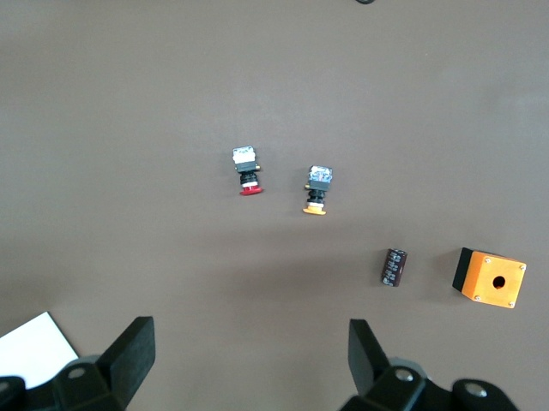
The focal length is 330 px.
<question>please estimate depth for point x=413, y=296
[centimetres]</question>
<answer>60.1</answer>
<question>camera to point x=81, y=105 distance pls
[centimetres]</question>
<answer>56.2</answer>
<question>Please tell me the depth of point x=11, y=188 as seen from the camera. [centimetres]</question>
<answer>57.9</answer>
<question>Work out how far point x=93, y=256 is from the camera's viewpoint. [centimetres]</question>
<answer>59.3</answer>
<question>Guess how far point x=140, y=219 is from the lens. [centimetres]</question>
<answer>58.5</answer>
